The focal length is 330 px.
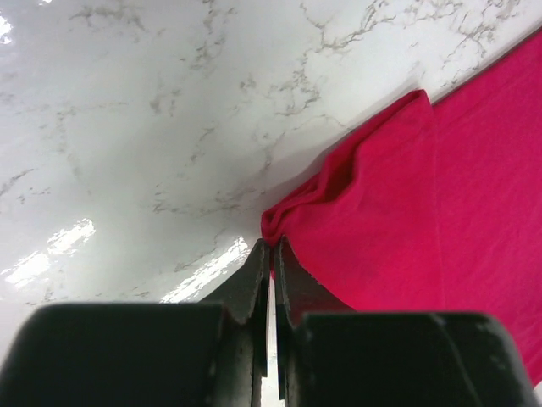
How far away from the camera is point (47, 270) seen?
4.76 inches

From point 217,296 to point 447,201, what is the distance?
0.187 m

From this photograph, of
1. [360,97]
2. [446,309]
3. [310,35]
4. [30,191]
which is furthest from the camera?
[446,309]

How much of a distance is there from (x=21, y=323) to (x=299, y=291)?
111 mm

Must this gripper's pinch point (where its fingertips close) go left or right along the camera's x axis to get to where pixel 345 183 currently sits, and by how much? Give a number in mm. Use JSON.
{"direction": "right", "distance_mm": 36}

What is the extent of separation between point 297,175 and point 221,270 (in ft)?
0.189

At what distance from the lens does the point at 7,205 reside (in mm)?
107

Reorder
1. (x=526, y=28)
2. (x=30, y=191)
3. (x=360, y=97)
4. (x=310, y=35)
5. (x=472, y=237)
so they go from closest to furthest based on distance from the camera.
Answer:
(x=30, y=191) < (x=310, y=35) < (x=360, y=97) < (x=526, y=28) < (x=472, y=237)

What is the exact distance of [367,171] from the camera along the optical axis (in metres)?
0.170

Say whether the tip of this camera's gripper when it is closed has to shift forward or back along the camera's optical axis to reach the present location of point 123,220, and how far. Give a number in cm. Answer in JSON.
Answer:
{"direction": "back", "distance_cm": 2.3}

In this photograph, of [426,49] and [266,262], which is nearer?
[266,262]

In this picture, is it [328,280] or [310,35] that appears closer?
[310,35]

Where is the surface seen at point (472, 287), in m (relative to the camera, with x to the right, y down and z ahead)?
(0.168, 0.071, 0.282)

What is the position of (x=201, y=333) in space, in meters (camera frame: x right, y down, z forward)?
(-0.007, 0.012, 0.032)

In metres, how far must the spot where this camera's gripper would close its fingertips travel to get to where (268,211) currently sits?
0.016

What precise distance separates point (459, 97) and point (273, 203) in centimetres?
12.0

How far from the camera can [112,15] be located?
99mm

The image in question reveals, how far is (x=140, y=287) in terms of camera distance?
14.1 cm

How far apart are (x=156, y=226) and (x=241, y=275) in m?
0.053

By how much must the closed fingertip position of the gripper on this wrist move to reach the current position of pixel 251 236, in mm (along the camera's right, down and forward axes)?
(-10, -3, 8)

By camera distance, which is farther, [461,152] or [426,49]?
[461,152]

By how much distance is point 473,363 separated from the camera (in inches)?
1.18

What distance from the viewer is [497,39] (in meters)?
0.179

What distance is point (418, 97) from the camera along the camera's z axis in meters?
0.165

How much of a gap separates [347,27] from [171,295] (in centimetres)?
13.8

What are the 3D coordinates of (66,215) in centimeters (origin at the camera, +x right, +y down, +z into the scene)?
(-7.4, 0.4, 11.6)

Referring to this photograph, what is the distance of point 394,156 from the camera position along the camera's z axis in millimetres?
176
